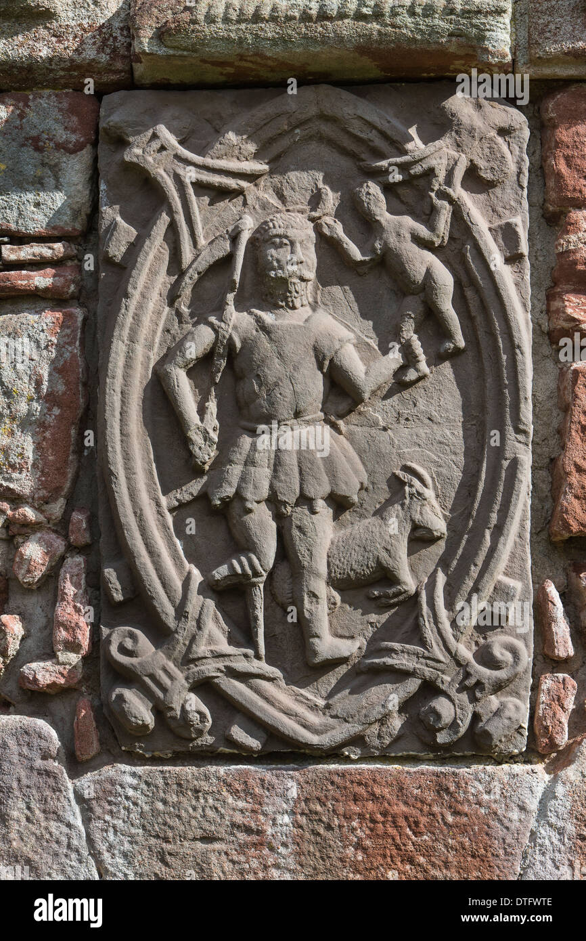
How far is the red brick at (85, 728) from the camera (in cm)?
253.5
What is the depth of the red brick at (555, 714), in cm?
256.2
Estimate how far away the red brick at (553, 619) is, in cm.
259.2
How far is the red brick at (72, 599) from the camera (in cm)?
257.6
